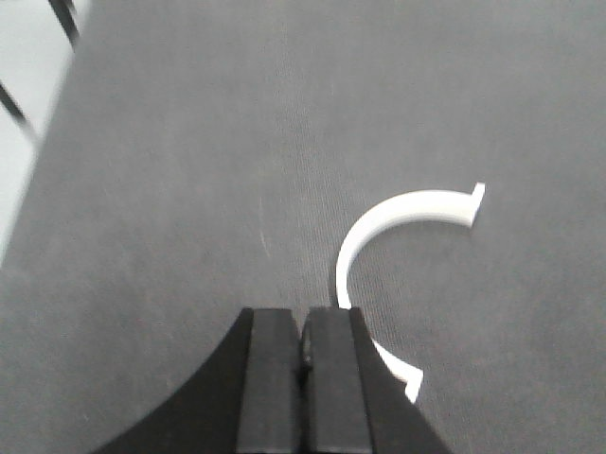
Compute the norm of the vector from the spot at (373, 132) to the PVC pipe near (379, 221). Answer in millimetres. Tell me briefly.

Looks like 111 mm.

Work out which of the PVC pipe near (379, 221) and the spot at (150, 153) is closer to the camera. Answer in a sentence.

The PVC pipe near (379, 221) is closest.

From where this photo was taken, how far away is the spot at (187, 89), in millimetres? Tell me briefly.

525 mm.

